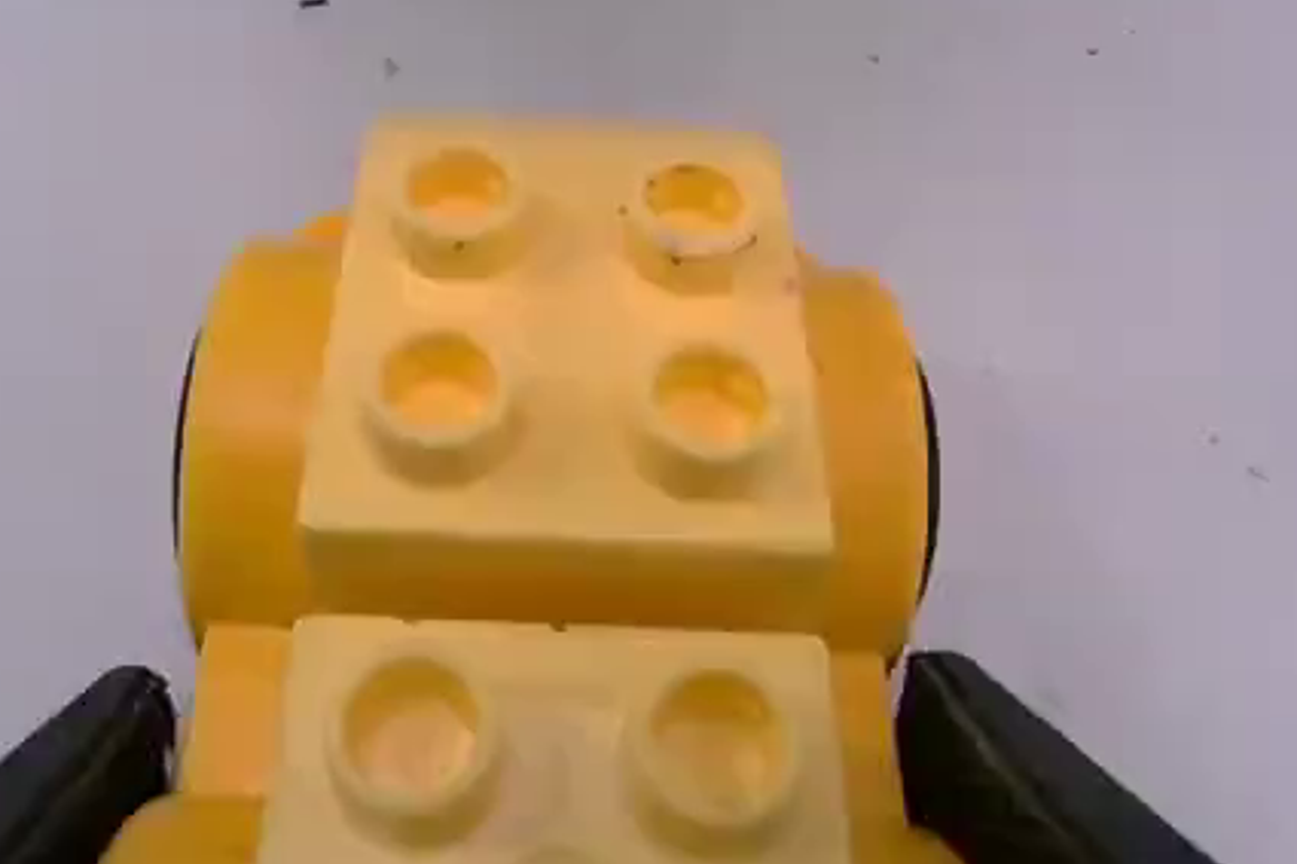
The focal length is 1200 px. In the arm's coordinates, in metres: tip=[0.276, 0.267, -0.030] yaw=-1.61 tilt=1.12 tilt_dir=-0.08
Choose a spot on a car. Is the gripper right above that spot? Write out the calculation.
Car: at (572, 493)
Where the gripper would land: (549, 731)
Offset right in the image ~ -0.001 m
Offset up in the image ~ 0.004 m
Image right, in the arm's axes = (cos(yaw), sin(yaw)) = (cos(-1.61), sin(-1.61)) = (-0.039, -0.999)
Image up, in the arm's axes = (-sin(yaw), cos(yaw)) = (0.999, -0.039)
Move = offset right * image right + offset up * image up = -0.001 * (-0.039, -0.999) + 0.004 * (0.999, -0.039) = (0.004, 0.001) m
Goal = tip + move = (0.276, 0.267) + (0.004, 0.001) = (0.280, 0.268) m
Length of the move = sqrt(0.004**2 + 0.001**2) = 0.004 m
Lined up (within 0.02 m)? 0.004 < 0.02, so yes
